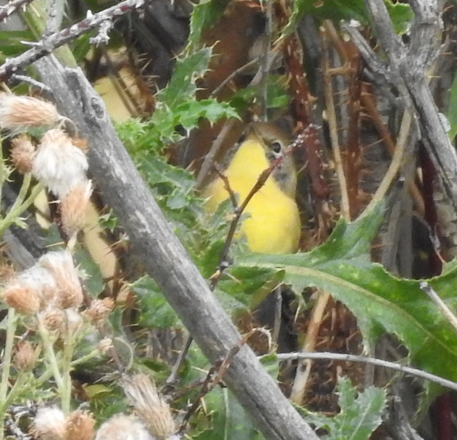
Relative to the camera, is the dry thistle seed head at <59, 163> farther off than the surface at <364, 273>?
No.
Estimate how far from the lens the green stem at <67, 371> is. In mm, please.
388
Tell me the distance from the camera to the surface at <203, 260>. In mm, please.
528
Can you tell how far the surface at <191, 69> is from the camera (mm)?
563
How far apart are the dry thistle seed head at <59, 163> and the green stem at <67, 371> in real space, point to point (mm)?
82
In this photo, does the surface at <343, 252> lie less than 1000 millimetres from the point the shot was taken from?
Yes.
